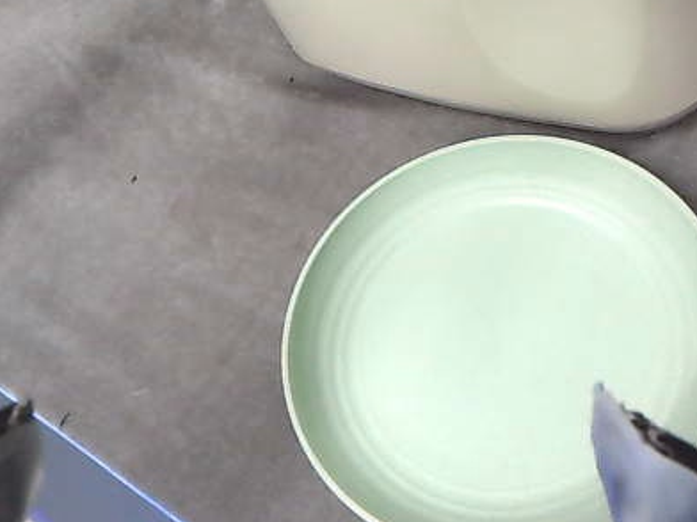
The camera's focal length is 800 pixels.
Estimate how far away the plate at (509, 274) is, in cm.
35.3
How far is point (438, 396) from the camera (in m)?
0.375
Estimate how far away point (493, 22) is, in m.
0.344
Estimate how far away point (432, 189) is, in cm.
41.4
